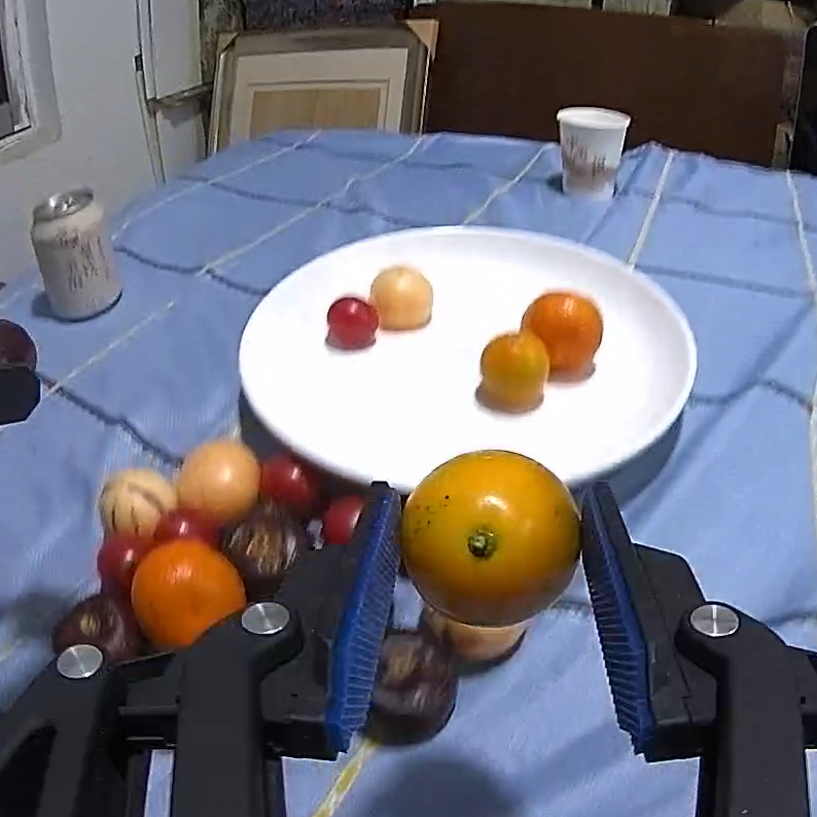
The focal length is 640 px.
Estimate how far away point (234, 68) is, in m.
1.539
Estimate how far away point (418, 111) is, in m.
1.448
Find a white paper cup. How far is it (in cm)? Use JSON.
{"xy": [589, 133], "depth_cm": 59.1}
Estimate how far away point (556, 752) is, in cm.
18.8
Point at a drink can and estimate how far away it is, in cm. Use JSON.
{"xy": [68, 226], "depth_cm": 38.8}
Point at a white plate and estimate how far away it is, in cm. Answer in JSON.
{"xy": [388, 412], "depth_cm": 33.8}
